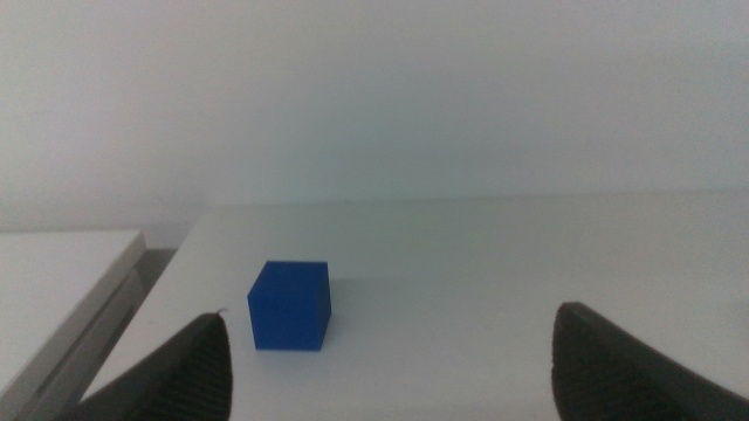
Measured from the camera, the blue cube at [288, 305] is 39 centimetres away.
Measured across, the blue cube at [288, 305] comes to 6 centimetres.
